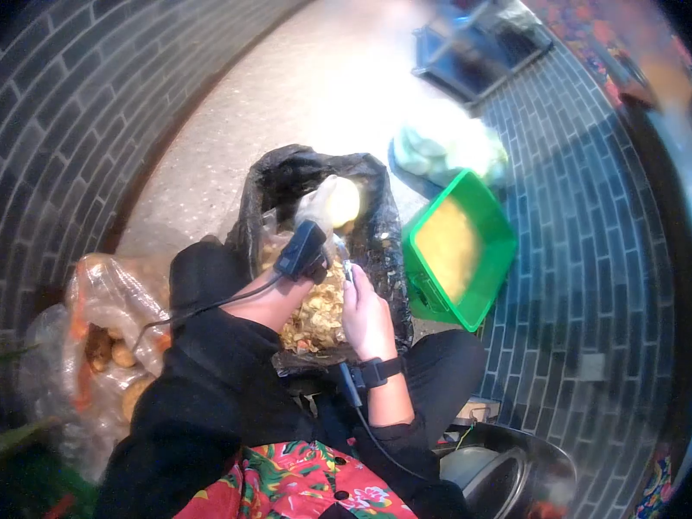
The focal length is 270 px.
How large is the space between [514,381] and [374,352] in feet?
2.555

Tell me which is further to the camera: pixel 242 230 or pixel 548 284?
pixel 548 284

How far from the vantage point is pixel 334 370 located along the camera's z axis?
319mm

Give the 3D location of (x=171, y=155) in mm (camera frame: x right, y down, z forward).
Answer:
(-624, -377, 750)

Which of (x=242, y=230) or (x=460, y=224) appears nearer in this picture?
(x=242, y=230)

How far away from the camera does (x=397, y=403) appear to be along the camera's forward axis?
299 millimetres

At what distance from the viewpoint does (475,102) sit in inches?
51.66

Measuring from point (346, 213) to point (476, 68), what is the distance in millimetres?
1738

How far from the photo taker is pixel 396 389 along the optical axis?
301 millimetres

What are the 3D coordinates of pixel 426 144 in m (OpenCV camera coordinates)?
(0.315, -0.449, 0.932)

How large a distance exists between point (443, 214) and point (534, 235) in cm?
41.2

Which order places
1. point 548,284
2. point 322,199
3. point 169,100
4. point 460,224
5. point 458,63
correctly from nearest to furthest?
point 322,199
point 169,100
point 548,284
point 460,224
point 458,63

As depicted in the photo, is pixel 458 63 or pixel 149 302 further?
pixel 458 63

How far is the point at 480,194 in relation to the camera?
0.925 metres

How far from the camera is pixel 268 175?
573 millimetres

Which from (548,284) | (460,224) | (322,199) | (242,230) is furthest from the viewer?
(460,224)

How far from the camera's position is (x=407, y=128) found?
3.462 ft

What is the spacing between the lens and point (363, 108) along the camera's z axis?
1085 mm

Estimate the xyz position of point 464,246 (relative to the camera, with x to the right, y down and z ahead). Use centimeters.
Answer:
(48.0, -5.5, 100.6)

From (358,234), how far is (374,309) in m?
0.507

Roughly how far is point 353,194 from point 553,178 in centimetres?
98.8

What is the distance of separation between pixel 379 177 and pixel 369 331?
463mm

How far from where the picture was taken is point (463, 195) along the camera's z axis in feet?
3.160
